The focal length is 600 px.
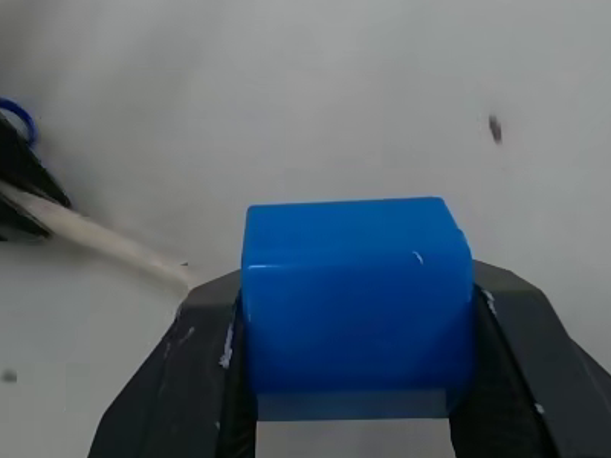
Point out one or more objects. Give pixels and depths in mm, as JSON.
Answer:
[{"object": "blue block", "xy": [355, 283], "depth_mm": 75}]

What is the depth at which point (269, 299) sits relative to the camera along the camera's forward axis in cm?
7.7

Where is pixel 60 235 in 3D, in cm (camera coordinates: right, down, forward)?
(-5.5, 0.2, 13.2)

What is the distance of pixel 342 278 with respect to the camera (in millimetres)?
75

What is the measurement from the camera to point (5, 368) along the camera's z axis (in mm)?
126

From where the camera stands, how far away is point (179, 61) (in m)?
0.165

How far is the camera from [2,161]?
0.127 m

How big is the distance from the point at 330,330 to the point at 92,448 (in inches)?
1.22

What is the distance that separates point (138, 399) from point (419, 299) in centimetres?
3.5

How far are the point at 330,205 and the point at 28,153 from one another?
0.262ft

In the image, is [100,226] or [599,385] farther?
[100,226]

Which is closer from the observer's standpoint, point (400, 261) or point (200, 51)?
point (400, 261)

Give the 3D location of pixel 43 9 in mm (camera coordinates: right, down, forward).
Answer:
(-80, -67, 181)

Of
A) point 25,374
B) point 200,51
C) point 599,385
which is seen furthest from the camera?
point 200,51

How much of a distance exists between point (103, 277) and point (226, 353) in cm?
7.5

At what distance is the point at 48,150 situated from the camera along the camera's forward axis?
15.2 cm

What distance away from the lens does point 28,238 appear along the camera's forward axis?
0.134 metres

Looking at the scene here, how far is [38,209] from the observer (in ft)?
0.423
